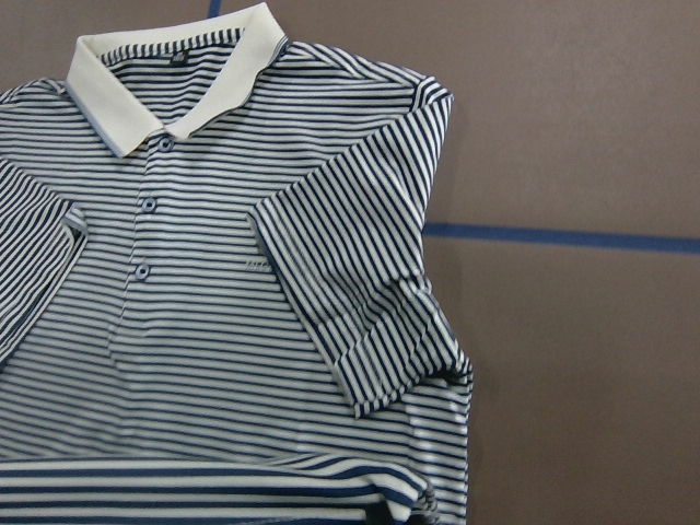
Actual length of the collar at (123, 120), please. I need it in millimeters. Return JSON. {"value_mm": 160}
